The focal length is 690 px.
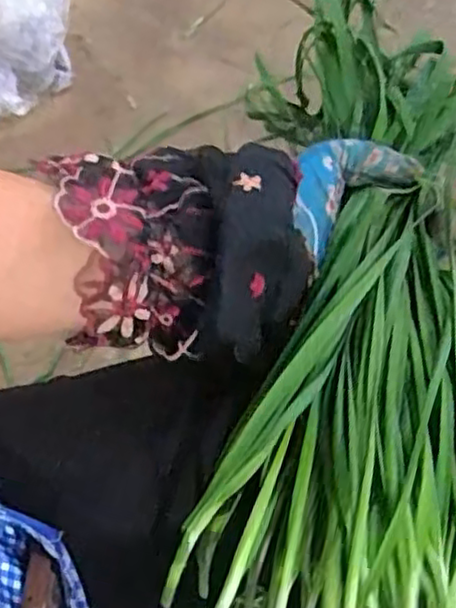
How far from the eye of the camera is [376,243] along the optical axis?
0.350m

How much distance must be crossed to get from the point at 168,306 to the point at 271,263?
5.9 cm

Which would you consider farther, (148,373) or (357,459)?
(148,373)

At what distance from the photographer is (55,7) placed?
1088 millimetres

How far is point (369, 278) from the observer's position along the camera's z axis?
341 millimetres

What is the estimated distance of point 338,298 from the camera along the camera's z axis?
0.340 m

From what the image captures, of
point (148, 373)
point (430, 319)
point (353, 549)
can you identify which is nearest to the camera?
point (353, 549)

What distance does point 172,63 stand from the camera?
1.149 meters

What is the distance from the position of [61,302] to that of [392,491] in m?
0.181

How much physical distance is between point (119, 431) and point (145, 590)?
0.106 m

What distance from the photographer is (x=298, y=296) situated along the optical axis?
0.356 m

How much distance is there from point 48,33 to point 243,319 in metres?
0.885

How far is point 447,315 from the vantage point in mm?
340

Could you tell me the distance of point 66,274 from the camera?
1.105ft

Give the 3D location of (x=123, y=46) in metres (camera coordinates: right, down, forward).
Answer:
(-0.162, -0.393, 1.162)

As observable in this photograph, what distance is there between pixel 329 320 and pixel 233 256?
0.057m

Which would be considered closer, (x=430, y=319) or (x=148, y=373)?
(x=430, y=319)

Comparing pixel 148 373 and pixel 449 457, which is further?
pixel 148 373

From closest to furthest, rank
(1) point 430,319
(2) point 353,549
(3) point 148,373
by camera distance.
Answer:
(2) point 353,549, (1) point 430,319, (3) point 148,373

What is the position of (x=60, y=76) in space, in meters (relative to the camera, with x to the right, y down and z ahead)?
(-0.254, -0.337, 1.125)

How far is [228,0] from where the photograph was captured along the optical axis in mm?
1256

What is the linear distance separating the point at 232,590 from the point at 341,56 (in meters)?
0.310

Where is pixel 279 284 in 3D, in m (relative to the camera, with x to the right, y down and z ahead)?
(0.026, -0.008, 0.345)
